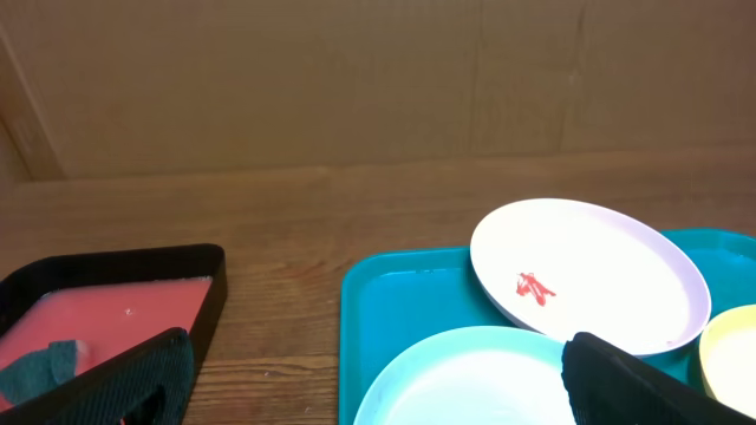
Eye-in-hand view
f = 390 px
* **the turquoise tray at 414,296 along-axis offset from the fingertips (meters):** 0.21
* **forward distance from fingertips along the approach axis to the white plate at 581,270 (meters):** 0.22
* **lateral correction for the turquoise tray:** right
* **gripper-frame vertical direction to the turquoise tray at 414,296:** down
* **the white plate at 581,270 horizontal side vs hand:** right
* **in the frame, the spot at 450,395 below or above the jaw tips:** below
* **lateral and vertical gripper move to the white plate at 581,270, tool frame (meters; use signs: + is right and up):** [0.19, -0.13]
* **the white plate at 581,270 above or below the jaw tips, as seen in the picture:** above
